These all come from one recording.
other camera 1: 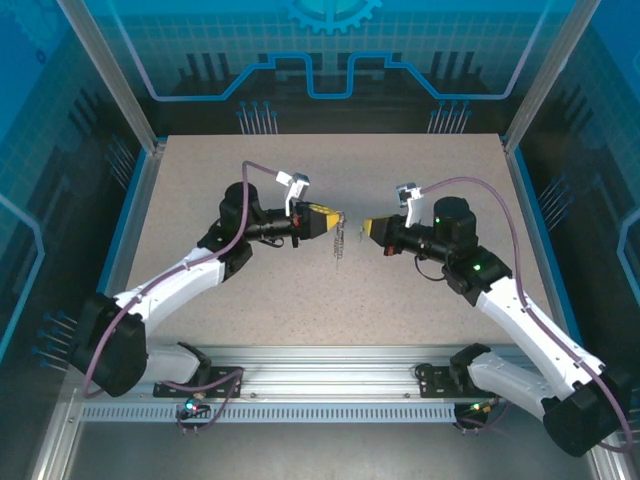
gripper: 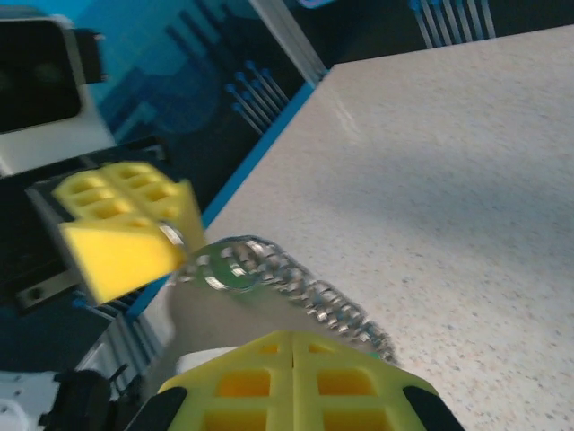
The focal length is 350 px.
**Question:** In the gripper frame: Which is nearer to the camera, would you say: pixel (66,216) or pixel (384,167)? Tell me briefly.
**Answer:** Weighing pixel (66,216) against pixel (384,167) for camera distance, the nearer is pixel (66,216).

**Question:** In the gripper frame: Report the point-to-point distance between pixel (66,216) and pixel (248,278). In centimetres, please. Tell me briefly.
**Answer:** The actual distance between pixel (66,216) and pixel (248,278) is close to 7.0 centimeters.

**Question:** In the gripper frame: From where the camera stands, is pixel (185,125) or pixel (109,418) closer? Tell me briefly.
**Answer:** Checking pixel (185,125) against pixel (109,418), the one with less depth is pixel (109,418).

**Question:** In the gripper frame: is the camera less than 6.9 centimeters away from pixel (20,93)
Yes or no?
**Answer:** No

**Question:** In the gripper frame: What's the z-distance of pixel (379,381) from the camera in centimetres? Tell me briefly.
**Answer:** Along the camera's viewing axis, pixel (379,381) is 6.5 centimeters out.

